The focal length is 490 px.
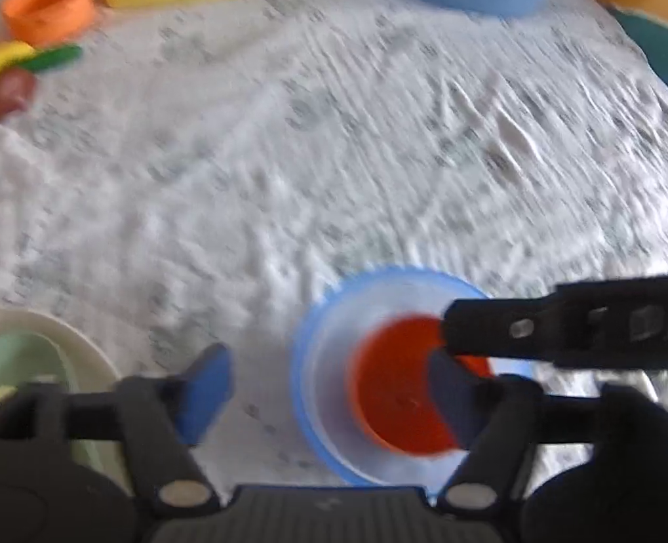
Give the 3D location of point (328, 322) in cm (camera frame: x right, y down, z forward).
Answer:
(-0.2, 2.2, 21.0)

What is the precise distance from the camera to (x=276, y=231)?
0.923 ft

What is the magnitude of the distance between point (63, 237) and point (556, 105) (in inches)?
15.45

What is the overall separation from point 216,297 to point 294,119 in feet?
0.479

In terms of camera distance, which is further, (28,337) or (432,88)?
(432,88)

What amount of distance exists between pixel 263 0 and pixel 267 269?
0.284 metres

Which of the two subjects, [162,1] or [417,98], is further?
[162,1]

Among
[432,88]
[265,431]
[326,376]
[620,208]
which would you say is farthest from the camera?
[432,88]

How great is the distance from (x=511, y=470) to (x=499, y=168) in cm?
29.2

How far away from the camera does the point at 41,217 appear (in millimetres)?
268

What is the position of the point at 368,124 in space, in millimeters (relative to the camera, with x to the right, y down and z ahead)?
(25, -105, 337)

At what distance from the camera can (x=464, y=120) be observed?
350 mm

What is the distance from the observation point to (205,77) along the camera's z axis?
0.343 meters

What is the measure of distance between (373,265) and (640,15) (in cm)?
56.9

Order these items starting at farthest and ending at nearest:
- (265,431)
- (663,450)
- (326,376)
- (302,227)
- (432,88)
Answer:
(432,88) → (302,227) → (265,431) → (326,376) → (663,450)

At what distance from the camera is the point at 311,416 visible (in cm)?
19.2

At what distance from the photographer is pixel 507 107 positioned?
0.361 metres

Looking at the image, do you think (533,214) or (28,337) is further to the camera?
(533,214)

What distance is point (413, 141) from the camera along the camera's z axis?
33.3 cm

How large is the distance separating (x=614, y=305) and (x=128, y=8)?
467 mm

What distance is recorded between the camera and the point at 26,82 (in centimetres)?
31.4

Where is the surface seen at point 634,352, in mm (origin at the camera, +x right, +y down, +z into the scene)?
(63, 18, 87)

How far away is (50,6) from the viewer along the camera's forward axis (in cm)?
37.2
